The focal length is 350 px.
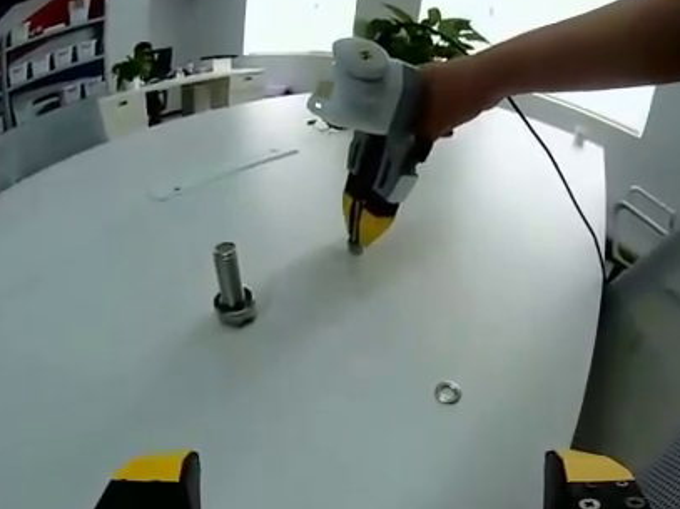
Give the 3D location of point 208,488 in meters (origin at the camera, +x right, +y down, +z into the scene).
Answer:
(-0.080, 0.132, 0.162)

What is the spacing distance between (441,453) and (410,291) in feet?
0.54

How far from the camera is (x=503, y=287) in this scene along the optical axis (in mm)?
340

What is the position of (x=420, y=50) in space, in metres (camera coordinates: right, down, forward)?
(0.192, -0.528, 0.782)

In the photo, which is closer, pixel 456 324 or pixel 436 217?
pixel 456 324

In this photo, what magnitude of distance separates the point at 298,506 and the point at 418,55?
931 millimetres

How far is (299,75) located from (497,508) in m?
3.57

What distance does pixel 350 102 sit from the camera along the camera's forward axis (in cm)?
24.4

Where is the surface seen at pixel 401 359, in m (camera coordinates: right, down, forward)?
(0.047, 0.079, 0.255)

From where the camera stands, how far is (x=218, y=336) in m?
0.27

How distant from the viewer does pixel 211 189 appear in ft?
1.69

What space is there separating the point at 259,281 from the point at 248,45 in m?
3.93

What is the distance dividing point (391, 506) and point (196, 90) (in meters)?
3.08

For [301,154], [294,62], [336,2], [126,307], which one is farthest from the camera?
[294,62]

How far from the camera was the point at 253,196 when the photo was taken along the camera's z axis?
0.49m

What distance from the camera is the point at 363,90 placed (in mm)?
235

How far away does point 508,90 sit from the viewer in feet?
0.82

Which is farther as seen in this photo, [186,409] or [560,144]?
[560,144]

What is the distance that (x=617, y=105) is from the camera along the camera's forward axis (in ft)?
5.26

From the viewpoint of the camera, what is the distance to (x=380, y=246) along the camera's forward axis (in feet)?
1.28

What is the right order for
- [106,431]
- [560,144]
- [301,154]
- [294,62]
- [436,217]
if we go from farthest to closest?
[294,62]
[560,144]
[301,154]
[436,217]
[106,431]

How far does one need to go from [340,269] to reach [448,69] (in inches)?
8.40

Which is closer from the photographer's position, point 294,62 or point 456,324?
point 456,324
